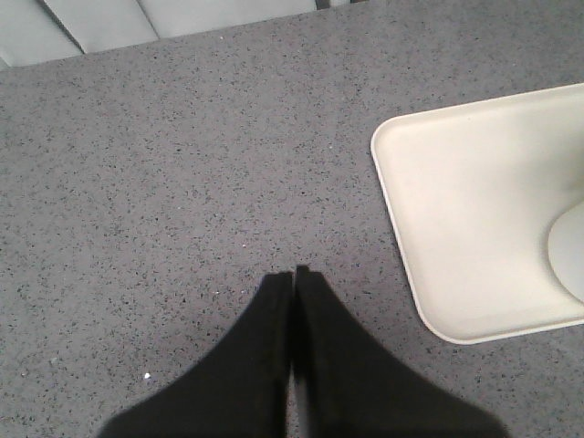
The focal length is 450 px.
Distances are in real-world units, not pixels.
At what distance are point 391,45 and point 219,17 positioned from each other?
8.01 inches

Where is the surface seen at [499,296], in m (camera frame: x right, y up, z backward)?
(0.173, -0.081, -0.376)

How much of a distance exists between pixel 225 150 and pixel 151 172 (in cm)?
7.9

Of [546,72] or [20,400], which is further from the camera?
[546,72]

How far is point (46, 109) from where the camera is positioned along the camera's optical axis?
50.5 centimetres

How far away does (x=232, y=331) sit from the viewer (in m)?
0.088

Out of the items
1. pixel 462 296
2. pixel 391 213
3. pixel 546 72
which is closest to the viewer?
pixel 462 296

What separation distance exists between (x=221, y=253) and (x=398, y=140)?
0.678 ft

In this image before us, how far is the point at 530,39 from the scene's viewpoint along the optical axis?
0.498 metres

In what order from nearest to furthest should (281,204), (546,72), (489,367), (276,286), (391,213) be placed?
(276,286)
(489,367)
(391,213)
(281,204)
(546,72)

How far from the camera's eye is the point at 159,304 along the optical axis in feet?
1.304

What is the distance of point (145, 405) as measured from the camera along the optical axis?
0.064 m

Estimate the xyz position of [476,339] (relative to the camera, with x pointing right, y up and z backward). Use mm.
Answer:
(146, -112, -358)

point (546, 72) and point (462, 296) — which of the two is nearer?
point (462, 296)

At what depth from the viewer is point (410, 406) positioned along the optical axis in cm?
6.3

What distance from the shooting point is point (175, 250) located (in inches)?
16.51

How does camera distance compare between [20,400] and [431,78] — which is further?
[431,78]

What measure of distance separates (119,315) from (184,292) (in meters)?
0.059

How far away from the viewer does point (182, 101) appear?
49.7cm

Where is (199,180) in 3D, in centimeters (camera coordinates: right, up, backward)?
(-9.4, 1.9, -45.1)

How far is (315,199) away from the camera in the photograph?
43.2 centimetres

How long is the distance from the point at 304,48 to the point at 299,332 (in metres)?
0.464

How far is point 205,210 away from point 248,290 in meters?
0.092
